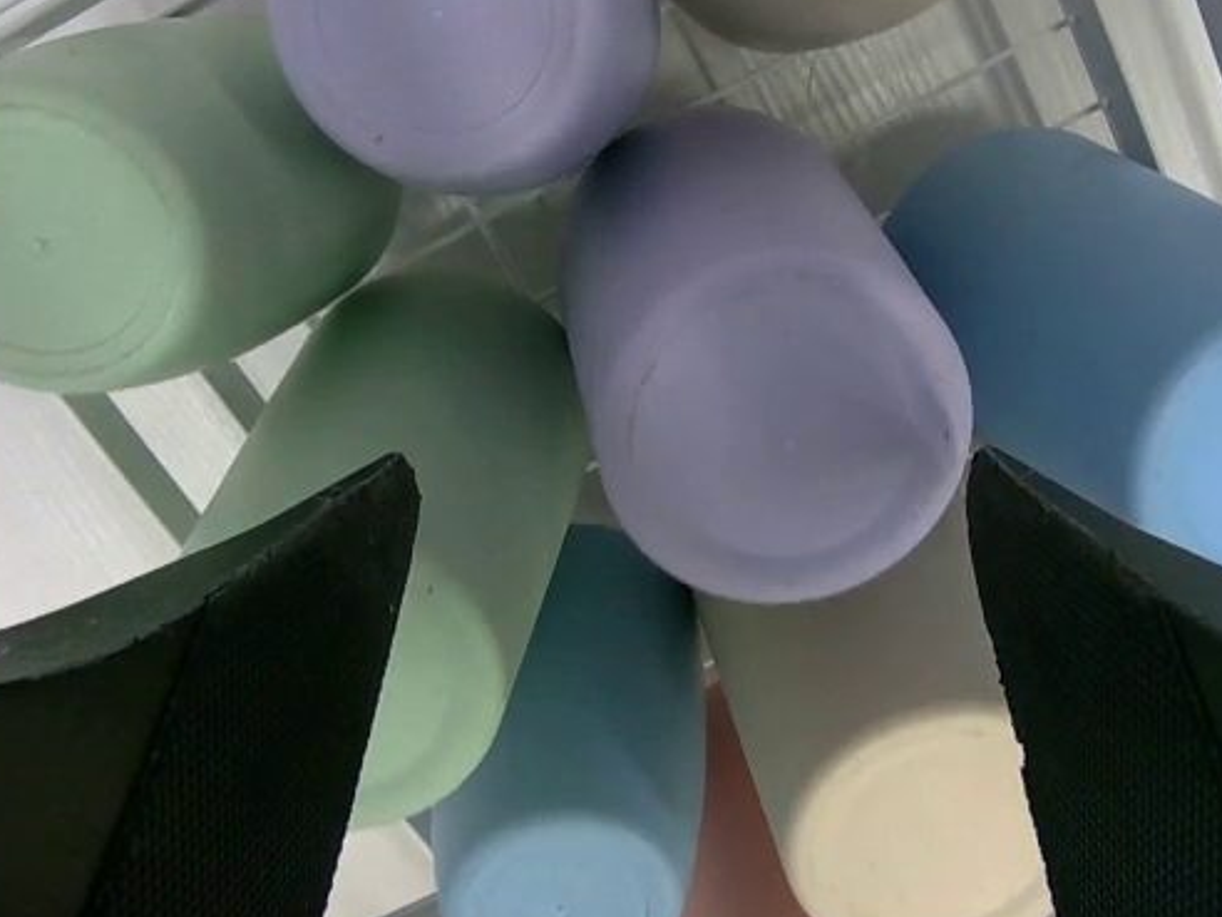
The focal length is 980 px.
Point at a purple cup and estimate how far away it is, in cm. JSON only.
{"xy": [771, 376], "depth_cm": 14.9}
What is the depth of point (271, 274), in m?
0.182
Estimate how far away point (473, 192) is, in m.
0.168
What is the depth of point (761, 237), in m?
0.155
